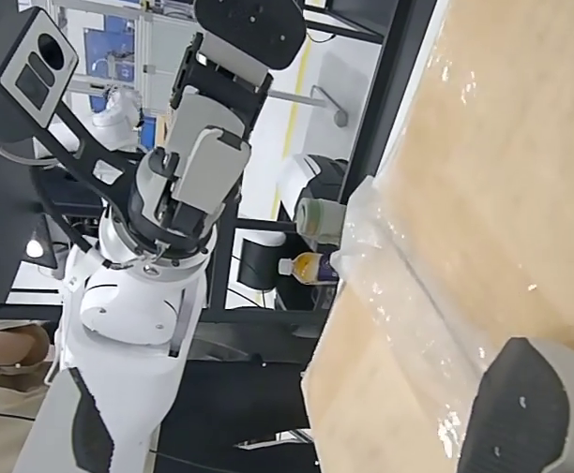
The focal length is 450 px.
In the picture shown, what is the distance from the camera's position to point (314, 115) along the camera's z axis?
1.903 m

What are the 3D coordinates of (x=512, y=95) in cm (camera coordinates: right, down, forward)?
(5.9, -3.7, 12.1)

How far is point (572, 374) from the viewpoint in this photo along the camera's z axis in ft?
0.250

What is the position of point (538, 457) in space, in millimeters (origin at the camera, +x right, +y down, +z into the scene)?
(44, 38, 70)

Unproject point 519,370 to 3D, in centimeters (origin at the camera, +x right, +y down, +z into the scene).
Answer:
(4.8, 2.8, 8.8)

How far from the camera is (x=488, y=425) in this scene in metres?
0.088

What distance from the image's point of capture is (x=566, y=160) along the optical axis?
0.343 ft

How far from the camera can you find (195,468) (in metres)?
0.745

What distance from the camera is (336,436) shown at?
0.679ft

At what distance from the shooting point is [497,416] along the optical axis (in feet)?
0.283

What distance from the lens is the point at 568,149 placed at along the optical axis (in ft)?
0.341

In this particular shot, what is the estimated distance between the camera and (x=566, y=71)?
0.106 metres

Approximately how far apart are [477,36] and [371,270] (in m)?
0.089

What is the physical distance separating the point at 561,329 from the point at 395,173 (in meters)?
0.088
